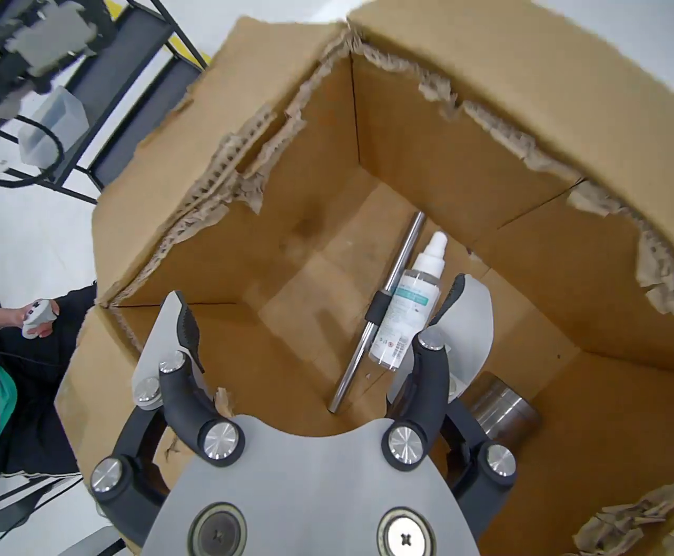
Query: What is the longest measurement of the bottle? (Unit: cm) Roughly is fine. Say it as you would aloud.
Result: thirteen centimetres
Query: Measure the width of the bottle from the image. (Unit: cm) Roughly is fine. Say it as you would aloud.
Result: three centimetres
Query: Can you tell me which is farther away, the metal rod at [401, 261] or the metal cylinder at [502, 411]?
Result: the metal rod
